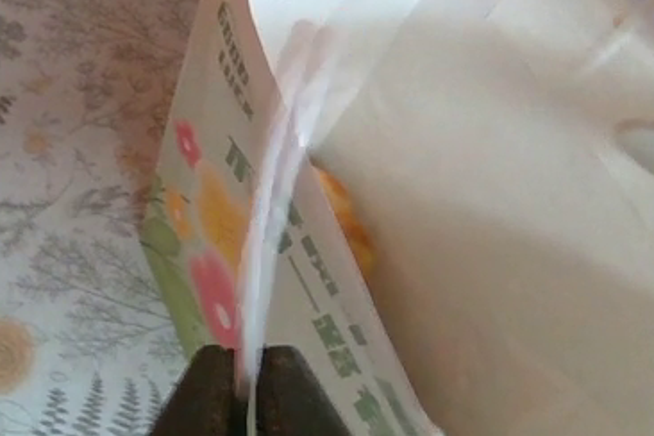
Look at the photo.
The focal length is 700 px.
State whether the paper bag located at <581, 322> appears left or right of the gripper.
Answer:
Right, as far as I can tell.
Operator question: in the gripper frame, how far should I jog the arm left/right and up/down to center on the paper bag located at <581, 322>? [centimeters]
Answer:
It's 10.5 centimetres right and 7.6 centimetres down.
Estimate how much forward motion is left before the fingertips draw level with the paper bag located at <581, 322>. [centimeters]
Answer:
The paper bag located at <581, 322>: 9.8 centimetres.
